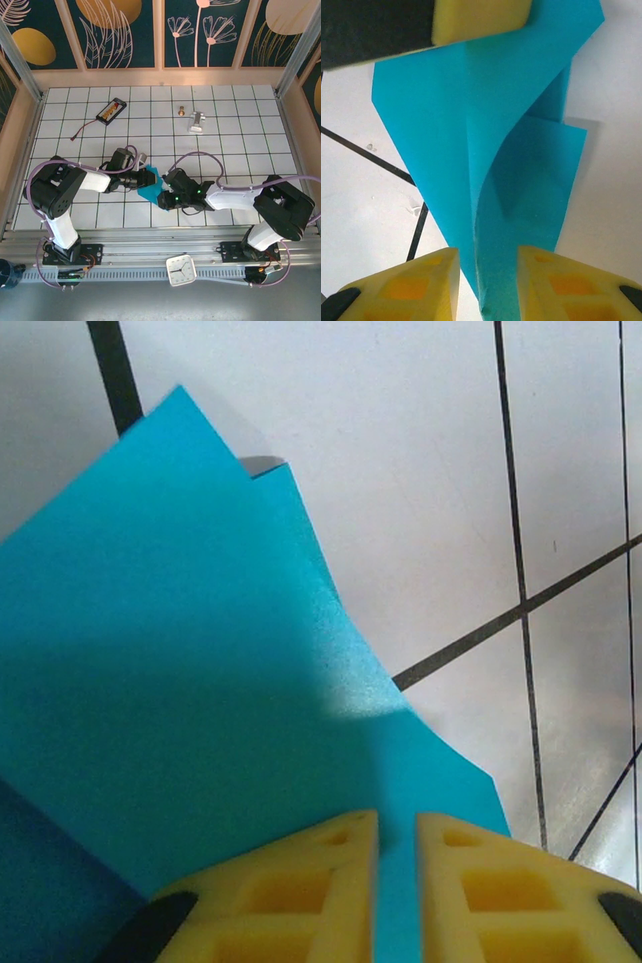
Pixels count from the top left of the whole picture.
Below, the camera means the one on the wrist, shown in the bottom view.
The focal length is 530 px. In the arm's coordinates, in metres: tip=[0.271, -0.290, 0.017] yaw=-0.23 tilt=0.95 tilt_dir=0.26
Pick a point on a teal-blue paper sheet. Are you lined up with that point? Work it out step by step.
Teal-blue paper sheet: at (187, 669)
Going straight down, the gripper lands at: (378, 832)
Error right in the image ≈ -0.033 m
Error up in the image ≈ 0.032 m
Image right, in the arm's axes = (cos(yaw), sin(yaw)) = (cos(-0.23), sin(-0.23)) = (0.974, -0.228)
Image up, in the arm's axes = (-sin(yaw), cos(yaw)) = (0.228, 0.974)
Move = error right · image right + error up · image up = -0.033 · (0.974, -0.228) + 0.032 · (0.228, 0.974) = (-0.025, 0.039) m
Goal = tip + move = (0.271, -0.290) + (-0.025, 0.039) = (0.246, -0.251) m
Distance to move = √((-0.025)² + 0.039²) = 0.046 m
Lined up (within 0.02 m)? 0.046 ≥ 0.02, so no
